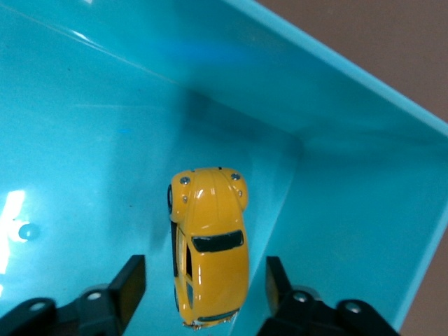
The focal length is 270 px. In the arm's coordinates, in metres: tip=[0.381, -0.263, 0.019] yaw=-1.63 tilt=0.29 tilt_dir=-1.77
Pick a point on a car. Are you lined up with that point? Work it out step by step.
Car: pixel (211, 244)
Going straight down, the gripper lands at: (207, 267)
Gap right in the picture: about 0.000 m
Gap up in the picture: about 0.018 m
Picture right, in the arm's axes = (cos(yaw), sin(yaw)) = (cos(-1.63), sin(-1.63)) = (-0.059, -0.998)
Picture up, in the arm's axes = (-sin(yaw), cos(yaw)) = (0.998, -0.059)
Move = gap right * picture right + gap up * picture up = 0.000 * (-0.059, -0.998) + 0.018 * (0.998, -0.059) = (0.018, -0.001) m
Goal = tip + move = (0.381, -0.263) + (0.018, -0.001) = (0.399, -0.264) m
Length of the move = sqrt(0.018^2 + (-0.001)^2) = 0.018 m
Lined up (within 0.02 m)? 0.018 < 0.02, so yes
